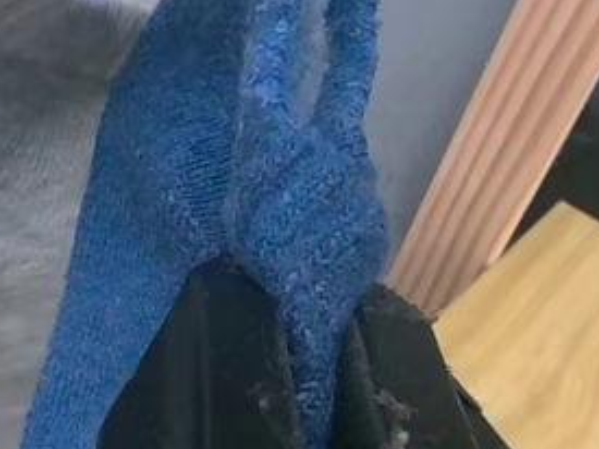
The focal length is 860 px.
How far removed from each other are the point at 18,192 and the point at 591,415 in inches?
9.49

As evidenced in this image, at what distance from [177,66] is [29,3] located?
2.9 cm

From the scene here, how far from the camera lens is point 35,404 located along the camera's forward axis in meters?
0.109

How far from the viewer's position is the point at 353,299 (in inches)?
3.15

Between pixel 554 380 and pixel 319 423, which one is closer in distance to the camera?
pixel 319 423

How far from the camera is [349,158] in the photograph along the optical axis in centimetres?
8.5

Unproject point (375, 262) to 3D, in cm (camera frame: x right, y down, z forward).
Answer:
(0.7, 0.4, 8.6)

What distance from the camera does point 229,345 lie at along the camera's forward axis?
6.8 centimetres

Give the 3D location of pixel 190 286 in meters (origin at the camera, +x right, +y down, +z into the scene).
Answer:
(-0.010, 0.006, 0.077)

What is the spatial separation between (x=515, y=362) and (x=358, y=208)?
26.4 centimetres

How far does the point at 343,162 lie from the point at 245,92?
1.5 centimetres

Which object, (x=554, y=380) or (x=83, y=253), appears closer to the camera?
(x=83, y=253)

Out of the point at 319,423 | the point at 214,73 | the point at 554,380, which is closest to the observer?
the point at 319,423

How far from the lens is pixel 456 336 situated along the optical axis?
1.104 feet

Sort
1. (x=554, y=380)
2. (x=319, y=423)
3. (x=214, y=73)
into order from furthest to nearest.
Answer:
1. (x=554, y=380)
2. (x=214, y=73)
3. (x=319, y=423)

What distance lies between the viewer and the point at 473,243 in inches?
17.48

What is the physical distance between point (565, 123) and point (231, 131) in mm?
335

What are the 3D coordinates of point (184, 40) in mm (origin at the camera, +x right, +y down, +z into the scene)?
(-15, -24, 110)

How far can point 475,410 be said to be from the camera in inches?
3.02

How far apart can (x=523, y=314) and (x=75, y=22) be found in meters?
0.268

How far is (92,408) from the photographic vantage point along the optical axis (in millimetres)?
97

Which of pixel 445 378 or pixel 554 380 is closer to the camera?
pixel 445 378

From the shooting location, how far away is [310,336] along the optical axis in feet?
0.241
